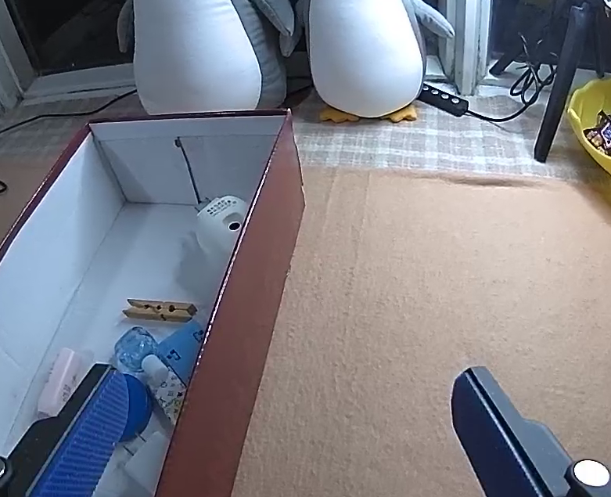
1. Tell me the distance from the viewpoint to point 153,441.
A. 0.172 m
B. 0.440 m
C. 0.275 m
C. 0.275 m
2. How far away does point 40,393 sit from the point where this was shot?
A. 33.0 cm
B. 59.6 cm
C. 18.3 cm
A. 33.0 cm
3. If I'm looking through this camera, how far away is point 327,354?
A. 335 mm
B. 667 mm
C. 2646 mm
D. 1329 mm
A. 335 mm
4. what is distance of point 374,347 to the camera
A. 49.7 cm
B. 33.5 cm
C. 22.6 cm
B. 33.5 cm
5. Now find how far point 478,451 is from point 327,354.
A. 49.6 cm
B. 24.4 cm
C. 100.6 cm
B. 24.4 cm
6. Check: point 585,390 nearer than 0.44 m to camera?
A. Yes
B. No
A. Yes
